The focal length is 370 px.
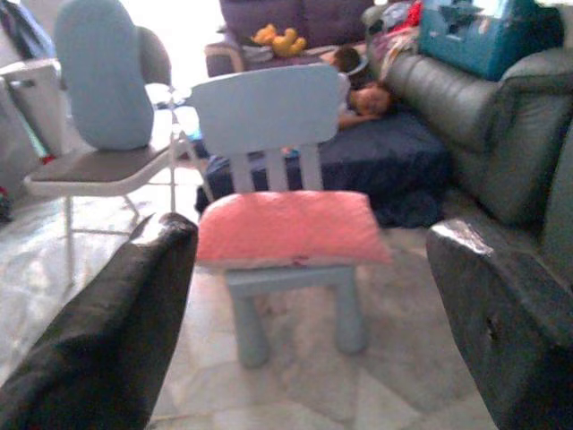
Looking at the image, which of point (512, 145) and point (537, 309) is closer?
point (537, 309)

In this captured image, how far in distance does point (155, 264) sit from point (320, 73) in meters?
0.86

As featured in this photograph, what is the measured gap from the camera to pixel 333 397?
837mm

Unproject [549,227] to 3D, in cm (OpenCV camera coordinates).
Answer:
(70.8, 3.6, 98.8)

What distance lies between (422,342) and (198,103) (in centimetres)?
80.6

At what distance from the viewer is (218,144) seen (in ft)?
2.94

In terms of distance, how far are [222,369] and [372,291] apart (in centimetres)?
47.0

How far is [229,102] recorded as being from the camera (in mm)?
860

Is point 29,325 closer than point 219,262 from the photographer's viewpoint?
No

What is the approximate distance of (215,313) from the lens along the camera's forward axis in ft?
3.49

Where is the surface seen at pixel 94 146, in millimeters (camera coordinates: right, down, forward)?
(-611, -211, 1141)

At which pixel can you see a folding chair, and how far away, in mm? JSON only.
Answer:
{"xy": [99, 170], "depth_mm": 1014}

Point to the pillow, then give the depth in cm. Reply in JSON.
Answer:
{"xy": [292, 226], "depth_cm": 80.1}

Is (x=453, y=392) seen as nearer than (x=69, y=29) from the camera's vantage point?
Yes

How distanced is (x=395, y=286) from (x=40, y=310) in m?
1.10

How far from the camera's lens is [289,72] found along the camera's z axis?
84.8cm

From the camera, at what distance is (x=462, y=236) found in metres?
0.09

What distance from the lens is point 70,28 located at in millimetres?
1039

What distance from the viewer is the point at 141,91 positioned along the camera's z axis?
1.09 metres
